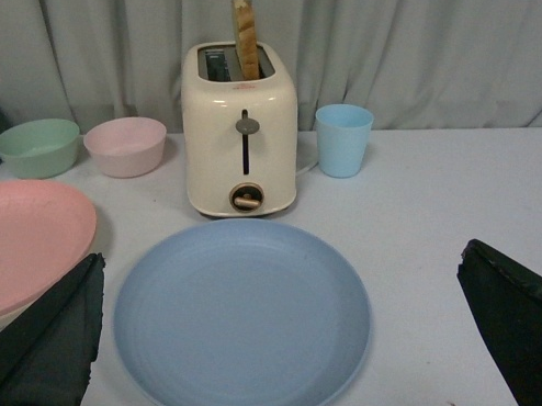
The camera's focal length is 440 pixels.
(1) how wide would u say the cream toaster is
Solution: Roughly 4.9 in.
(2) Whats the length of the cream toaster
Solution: Roughly 7.2 in.
